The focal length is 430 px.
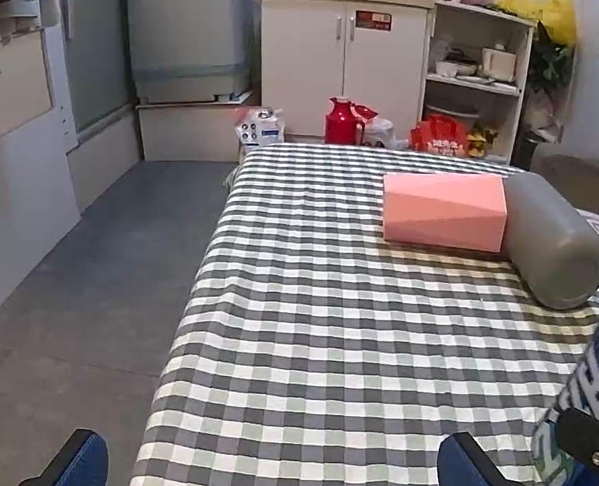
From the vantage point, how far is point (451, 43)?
72.82 inches

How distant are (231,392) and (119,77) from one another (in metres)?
1.90

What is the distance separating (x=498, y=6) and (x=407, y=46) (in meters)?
0.56

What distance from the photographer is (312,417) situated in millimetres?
200

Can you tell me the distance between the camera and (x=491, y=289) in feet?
0.98

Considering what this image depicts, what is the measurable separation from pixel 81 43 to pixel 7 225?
0.80 metres

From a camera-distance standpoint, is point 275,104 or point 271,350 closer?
point 271,350

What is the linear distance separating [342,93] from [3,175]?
1.38 m

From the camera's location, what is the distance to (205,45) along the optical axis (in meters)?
1.68

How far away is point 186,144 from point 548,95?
1837mm

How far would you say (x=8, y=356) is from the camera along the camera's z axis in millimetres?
866

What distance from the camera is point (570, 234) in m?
0.26

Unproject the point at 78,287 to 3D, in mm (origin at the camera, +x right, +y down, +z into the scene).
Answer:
(-634, 110, 1119)

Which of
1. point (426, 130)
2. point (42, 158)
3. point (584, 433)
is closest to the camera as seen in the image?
point (584, 433)

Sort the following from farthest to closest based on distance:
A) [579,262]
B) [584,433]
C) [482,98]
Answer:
[482,98], [579,262], [584,433]

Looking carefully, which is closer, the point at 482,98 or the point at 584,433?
the point at 584,433

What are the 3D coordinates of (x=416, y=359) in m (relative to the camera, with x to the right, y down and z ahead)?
(0.069, 0.066, 0.238)

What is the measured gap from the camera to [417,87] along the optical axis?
176.9cm

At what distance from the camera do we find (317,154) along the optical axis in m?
0.52

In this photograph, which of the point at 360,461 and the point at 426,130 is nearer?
the point at 360,461

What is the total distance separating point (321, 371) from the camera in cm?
22.7

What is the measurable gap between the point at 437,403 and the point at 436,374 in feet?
0.07

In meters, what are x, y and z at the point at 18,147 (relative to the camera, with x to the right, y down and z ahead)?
(-0.827, -0.323, 1.075)
